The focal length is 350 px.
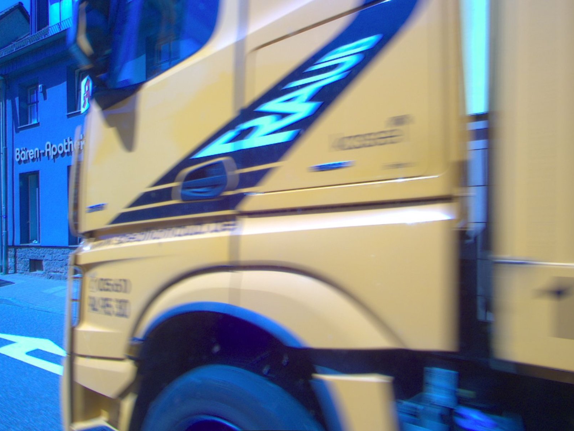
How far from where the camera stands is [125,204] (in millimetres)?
1823

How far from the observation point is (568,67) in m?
1.23

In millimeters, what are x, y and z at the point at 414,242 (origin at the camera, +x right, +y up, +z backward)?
(515, -105, -1454)

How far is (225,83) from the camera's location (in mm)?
1251

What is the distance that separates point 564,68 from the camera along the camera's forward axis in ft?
4.06

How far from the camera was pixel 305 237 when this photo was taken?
1.60 m

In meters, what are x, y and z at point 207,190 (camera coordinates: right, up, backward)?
(-0.35, 0.10, -1.52)

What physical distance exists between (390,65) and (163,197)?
1.12 m

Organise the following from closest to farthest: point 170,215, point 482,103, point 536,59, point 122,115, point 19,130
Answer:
1. point 536,59
2. point 482,103
3. point 170,215
4. point 122,115
5. point 19,130

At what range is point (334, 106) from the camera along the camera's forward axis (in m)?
1.31

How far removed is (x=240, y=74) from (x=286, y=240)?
713 millimetres

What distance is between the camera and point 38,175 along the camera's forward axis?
11239mm

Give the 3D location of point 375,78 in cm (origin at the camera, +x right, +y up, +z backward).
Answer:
(31, 45, -125)

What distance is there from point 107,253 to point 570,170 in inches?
78.2

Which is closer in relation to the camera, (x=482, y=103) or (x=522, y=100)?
(x=522, y=100)

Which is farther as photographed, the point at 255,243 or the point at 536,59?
the point at 255,243

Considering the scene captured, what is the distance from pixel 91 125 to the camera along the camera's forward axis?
6.70ft

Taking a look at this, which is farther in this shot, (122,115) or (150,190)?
(122,115)

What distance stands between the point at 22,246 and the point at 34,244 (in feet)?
2.36

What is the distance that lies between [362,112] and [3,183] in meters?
13.3

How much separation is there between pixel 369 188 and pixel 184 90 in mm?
862

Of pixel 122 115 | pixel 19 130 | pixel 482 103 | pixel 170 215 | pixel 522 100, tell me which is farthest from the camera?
pixel 19 130

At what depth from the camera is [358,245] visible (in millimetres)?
1580
